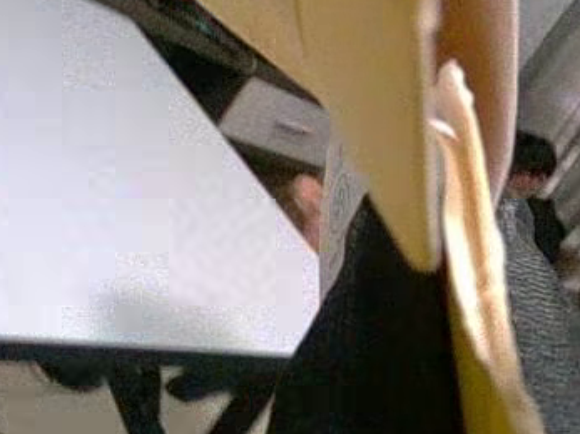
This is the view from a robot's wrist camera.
Question: Now find how far point column 64, row 186 is from point column 79, row 197. (Unit: mm) Digits only.
Answer: 14

Question: Point column 229, row 151 vs point column 171, row 329: how much deeper into the scene is the first, in mm? Digits only.
Answer: 363

Question: Is point column 233, row 19 at a shallower depth than point column 371, row 49? Reply YES or NO.
Answer: NO

Question: How far away does point column 64, row 186 sit from the point where this was shot, in mm? Digits only.
Answer: 522

Question: How far from the camera would you say point column 137, row 291 is, in mm? Digits only.
Answer: 466

